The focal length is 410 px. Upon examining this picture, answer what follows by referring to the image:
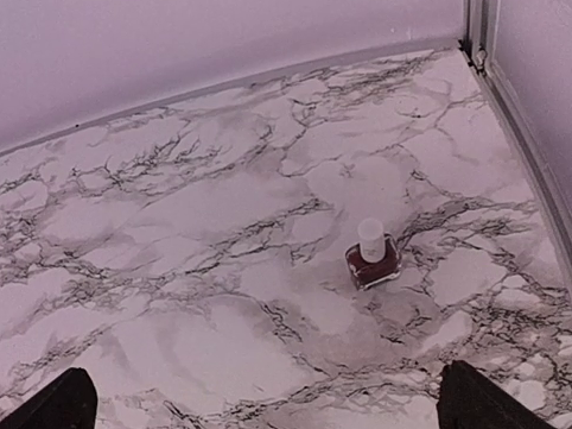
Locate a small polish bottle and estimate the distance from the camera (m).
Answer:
[373, 258], 0.259 m

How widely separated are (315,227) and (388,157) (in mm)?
91

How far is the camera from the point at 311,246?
0.317 meters

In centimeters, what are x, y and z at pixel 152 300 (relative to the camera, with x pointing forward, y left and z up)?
(32.3, 11.0, -7.2)

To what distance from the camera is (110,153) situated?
0.441 m

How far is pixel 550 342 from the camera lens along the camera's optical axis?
0.753 feet

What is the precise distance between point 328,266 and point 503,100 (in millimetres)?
257

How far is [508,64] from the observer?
38.5 centimetres

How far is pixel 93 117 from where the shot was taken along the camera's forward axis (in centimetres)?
49.7

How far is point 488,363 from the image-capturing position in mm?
236

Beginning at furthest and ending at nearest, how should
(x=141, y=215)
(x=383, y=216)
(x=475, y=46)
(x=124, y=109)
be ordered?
(x=124, y=109), (x=475, y=46), (x=141, y=215), (x=383, y=216)

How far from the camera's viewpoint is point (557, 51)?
280 millimetres

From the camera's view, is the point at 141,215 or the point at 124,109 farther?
the point at 124,109

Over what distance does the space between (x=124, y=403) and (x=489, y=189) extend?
33.3cm

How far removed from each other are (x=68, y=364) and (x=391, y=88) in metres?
0.400

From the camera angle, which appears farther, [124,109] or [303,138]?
[124,109]

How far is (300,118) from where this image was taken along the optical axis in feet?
1.298

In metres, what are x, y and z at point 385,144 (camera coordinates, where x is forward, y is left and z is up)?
(0.353, -0.088, 0.061)
